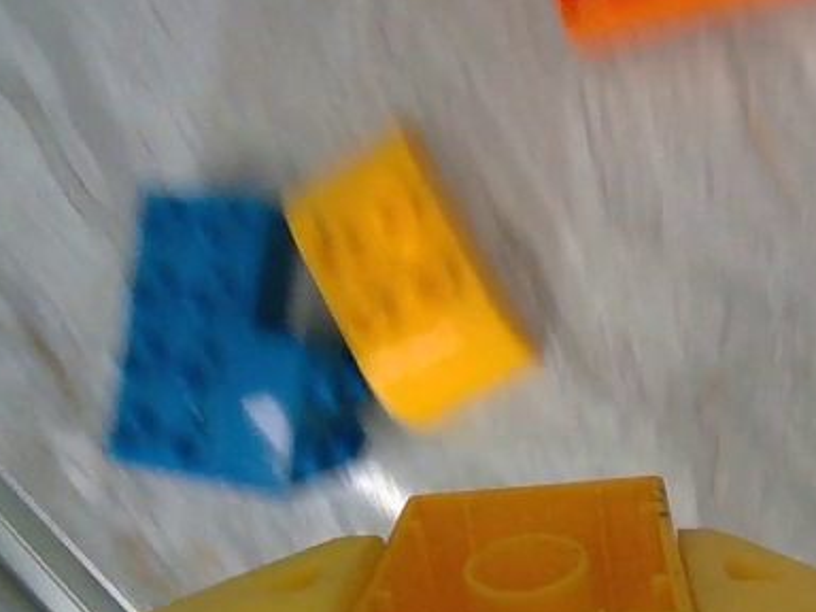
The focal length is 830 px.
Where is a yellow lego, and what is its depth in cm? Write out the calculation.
Location: (432, 334)
Edge pixels: (342, 168), (468, 399)
Size in the image = sqrt((468 - 342)**2 + (399 - 168)**2) = 263 px
Actual size ~ 5.7 cm
Distance from the camera = focal length * actual size / size in the image = 830 * 5.7 / 263 = 18.0 cm
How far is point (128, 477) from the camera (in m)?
0.208
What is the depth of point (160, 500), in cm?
20.5
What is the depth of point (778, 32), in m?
0.176
